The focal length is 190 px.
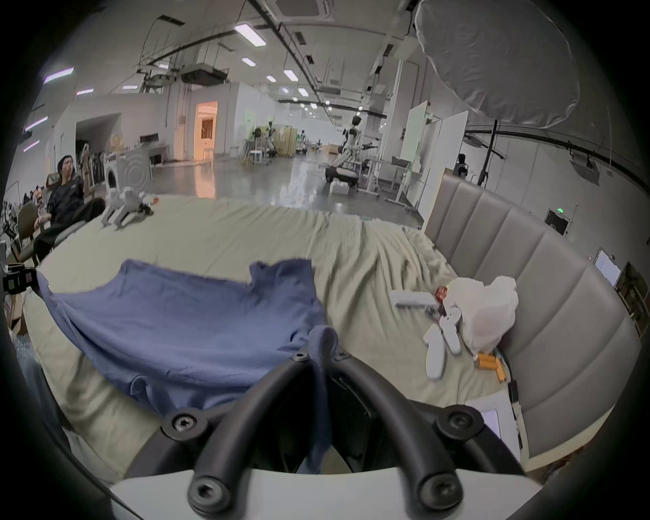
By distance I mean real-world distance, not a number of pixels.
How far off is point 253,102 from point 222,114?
1.17 m

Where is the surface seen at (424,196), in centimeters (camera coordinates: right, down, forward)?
(164.2, -106.3, 282.9)

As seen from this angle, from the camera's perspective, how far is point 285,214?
855 mm

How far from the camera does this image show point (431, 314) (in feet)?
1.50

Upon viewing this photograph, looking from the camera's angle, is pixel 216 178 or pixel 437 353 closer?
pixel 437 353

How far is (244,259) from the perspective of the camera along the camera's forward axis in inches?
21.24

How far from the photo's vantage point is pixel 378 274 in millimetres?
577

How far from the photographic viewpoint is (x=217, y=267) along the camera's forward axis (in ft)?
1.61

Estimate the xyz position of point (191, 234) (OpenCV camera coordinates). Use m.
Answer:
(-0.498, -0.096, 0.601)

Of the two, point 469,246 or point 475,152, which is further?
point 475,152

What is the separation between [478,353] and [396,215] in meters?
2.78

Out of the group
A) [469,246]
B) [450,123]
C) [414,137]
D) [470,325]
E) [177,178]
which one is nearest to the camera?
[470,325]

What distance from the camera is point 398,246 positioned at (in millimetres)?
759

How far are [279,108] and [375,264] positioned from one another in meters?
7.37

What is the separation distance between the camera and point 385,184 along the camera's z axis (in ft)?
14.86

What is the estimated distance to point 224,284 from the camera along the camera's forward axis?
1.425 ft

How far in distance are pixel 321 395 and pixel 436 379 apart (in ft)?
1.23

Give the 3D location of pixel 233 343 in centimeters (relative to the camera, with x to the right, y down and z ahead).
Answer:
(-17.3, 15.6, 31.5)

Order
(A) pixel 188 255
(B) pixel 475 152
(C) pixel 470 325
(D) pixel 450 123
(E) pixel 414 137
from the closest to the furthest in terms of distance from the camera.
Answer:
1. (C) pixel 470 325
2. (A) pixel 188 255
3. (D) pixel 450 123
4. (E) pixel 414 137
5. (B) pixel 475 152

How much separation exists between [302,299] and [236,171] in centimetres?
471.4

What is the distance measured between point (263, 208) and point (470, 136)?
9.26 meters

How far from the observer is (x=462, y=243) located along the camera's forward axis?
62.8cm

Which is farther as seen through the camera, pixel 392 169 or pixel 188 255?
pixel 392 169
